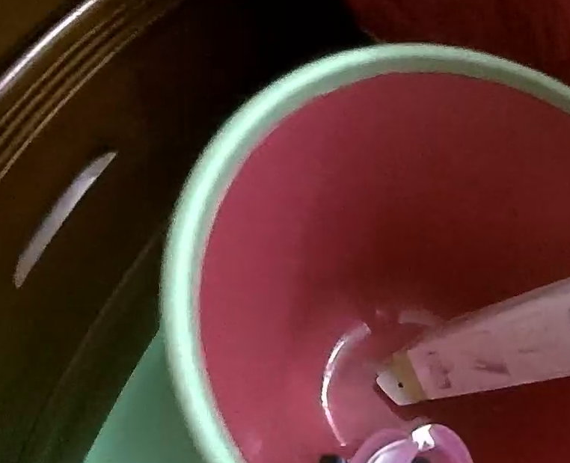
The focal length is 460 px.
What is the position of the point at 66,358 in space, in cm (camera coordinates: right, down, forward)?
(-17.4, 8.6, 32.2)

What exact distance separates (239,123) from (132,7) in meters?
0.13

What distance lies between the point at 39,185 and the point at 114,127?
0.06 m

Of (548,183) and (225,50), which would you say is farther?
(225,50)

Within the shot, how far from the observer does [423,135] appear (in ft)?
0.79

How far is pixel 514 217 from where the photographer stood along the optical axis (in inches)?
9.85

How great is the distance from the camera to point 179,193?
0.38 meters

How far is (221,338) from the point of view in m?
0.18

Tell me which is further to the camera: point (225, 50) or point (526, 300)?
point (225, 50)

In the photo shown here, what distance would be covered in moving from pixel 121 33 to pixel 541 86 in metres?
0.23

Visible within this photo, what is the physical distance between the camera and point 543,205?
9.24 inches

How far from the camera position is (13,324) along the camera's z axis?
0.858 ft

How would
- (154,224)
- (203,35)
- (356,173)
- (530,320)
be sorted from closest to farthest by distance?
(530,320)
(356,173)
(203,35)
(154,224)

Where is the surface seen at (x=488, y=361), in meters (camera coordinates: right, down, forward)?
(0.121, 0.075, 0.247)

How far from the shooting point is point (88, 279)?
12.58 inches

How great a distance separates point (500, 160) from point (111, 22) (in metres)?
0.24

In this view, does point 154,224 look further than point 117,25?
Yes

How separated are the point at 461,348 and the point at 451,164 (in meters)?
0.12

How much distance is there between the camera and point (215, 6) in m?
0.30

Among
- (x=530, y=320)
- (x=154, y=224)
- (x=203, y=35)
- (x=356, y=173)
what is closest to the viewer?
(x=530, y=320)

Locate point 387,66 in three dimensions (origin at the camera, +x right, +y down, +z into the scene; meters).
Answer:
(0.045, -0.082, 0.211)

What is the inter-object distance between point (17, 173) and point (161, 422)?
0.863ft

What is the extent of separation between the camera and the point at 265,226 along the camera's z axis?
0.23 m
